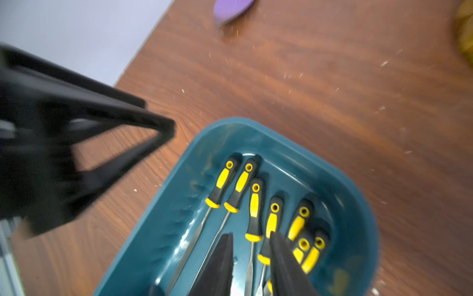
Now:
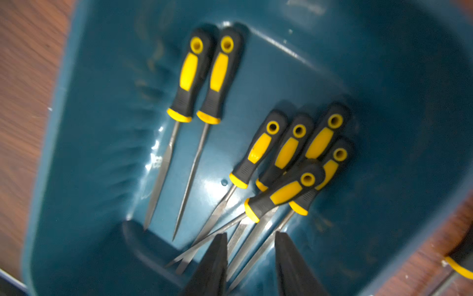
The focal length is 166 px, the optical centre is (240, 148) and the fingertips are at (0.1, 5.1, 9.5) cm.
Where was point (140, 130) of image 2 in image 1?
[186, 210]
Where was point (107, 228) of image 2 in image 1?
[139, 287]
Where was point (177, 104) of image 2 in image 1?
[212, 196]
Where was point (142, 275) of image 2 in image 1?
out of view
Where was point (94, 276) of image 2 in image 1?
out of view
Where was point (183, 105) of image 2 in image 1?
[216, 197]
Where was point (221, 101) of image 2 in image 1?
[240, 198]
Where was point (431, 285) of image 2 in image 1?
out of view
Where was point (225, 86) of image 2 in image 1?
[244, 190]
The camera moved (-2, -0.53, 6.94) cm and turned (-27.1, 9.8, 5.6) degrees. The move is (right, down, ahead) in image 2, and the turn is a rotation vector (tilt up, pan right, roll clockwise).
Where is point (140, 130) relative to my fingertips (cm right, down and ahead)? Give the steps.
Same point in image 1: (186, 210)
Lens distortion: small, but non-square pixels can throw off triangulation
Depth by eye ≈ 13.2 cm
Right of the camera = (x - centre x) * depth / focal length = (140 - 240) * 13.2 / 166 = -8.0 cm
Down from the camera = (y - centre y) * depth / focal length = (130 - 148) * 13.2 / 166 = -1.4 cm
From the fingertips = (right, down, depth) - fingertips = (-8.0, -1.4, 13.2) - (0.1, 5.1, 9.5) = (-8.1, -6.5, 3.7) cm
Is that point where the fingertips would close? no
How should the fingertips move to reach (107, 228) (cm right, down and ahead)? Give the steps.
Same point in image 1: (139, 287)
Lens distortion: small, but non-square pixels can throw off triangulation
Depth by eye ≈ 14.4 cm
Right of the camera ≈ -11.6 cm
Down from the camera ≈ 6.5 cm
From the fingertips = (right, down, depth) - fingertips = (-11.6, 6.5, 14.4) - (0.1, 5.1, 9.5) = (-11.7, 1.4, 4.9) cm
Is that point where the fingertips would close? no
